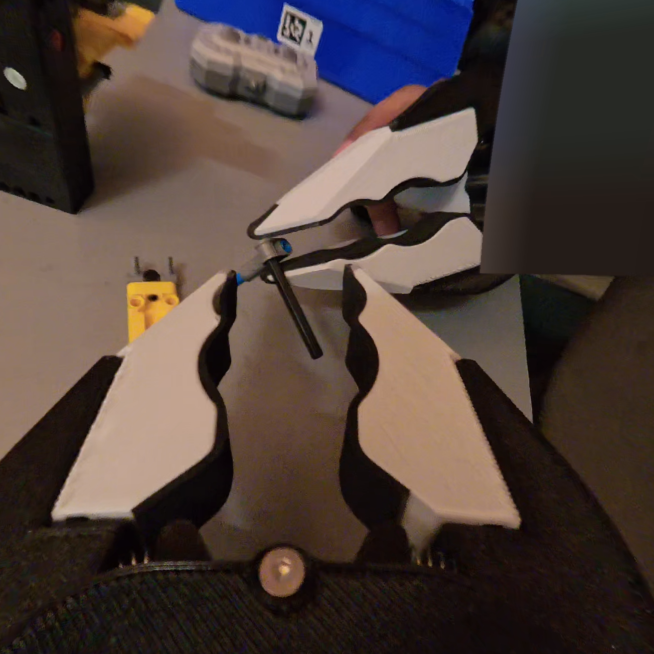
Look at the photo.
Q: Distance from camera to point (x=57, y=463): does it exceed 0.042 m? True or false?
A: true
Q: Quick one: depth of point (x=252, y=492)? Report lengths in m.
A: 0.164
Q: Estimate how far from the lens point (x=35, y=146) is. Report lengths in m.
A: 0.173
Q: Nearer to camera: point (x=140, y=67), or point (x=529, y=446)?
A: point (x=529, y=446)
